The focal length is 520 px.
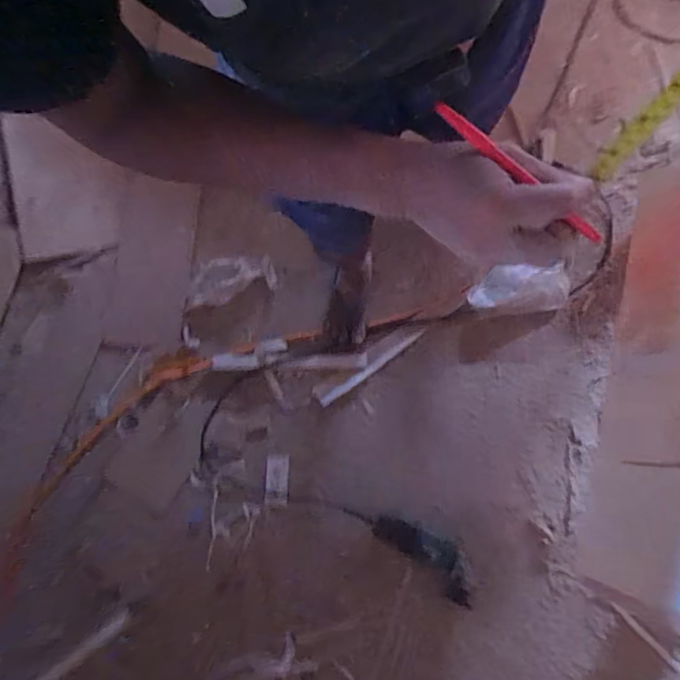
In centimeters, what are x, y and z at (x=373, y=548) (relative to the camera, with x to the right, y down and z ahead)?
(7.5, 46.5, 116.1)

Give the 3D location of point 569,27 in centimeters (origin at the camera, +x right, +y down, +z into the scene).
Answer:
(65.4, -89.2, 148.6)

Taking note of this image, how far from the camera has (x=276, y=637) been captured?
1.134 meters

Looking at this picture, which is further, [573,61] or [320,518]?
[573,61]

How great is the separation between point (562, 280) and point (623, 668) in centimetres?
84.6

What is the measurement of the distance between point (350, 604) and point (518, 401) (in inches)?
23.48

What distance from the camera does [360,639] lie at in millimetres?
1130

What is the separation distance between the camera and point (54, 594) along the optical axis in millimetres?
986

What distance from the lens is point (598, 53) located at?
1.445 m

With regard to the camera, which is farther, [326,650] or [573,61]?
[573,61]

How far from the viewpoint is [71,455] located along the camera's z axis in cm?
122.9

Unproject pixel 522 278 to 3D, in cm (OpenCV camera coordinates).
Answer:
(42.4, -14.4, 120.8)

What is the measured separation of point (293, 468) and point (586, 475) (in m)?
0.661

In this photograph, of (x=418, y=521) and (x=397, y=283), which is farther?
(x=397, y=283)

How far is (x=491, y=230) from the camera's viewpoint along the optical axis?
0.356m

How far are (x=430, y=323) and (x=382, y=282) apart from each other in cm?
15.8

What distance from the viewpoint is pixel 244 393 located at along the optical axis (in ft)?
4.255

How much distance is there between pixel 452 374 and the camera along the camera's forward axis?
1.265 meters

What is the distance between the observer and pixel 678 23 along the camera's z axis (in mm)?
1436

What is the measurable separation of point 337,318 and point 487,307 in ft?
1.182

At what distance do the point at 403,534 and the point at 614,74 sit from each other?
52.40 inches
